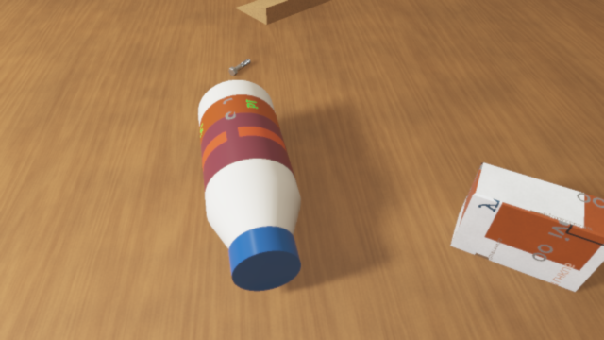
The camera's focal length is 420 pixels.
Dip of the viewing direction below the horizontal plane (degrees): 44 degrees
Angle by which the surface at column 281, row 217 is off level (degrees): 47 degrees
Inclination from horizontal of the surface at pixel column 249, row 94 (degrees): 20 degrees
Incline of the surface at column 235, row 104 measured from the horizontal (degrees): 3 degrees
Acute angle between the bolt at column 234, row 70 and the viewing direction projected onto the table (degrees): 34 degrees
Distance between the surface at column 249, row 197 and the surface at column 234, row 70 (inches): 7 in
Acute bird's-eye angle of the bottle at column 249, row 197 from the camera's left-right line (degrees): 77 degrees
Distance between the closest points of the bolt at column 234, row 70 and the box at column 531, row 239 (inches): 8 in
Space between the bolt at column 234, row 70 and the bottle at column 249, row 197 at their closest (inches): 3 in
